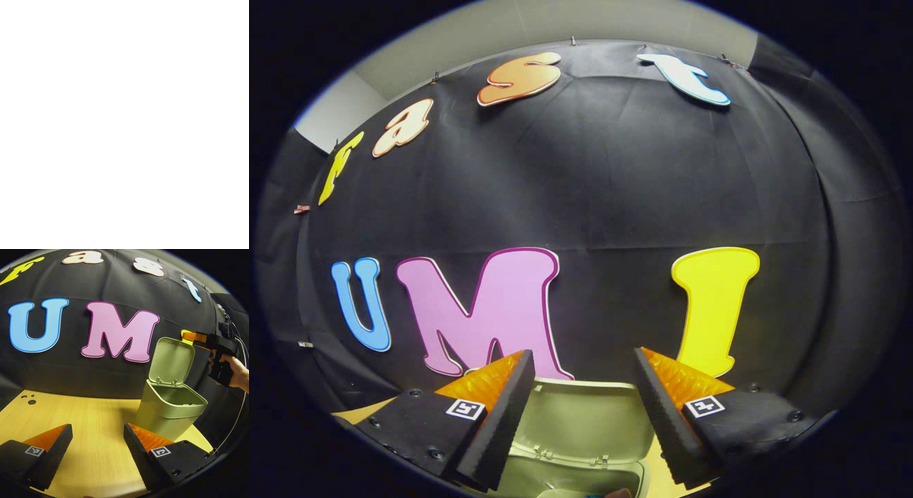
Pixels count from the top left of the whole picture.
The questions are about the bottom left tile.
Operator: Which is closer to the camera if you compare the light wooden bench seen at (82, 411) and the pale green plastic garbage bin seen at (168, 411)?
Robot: the pale green plastic garbage bin
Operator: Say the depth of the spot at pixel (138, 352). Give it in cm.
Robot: 54.2 centimetres
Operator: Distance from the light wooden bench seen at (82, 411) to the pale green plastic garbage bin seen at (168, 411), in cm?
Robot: 44.7 centimetres
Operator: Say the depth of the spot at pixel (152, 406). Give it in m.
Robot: 0.328 metres
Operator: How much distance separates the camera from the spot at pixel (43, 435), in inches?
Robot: 3.2 inches
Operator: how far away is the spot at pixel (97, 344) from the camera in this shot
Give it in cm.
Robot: 47.2 centimetres
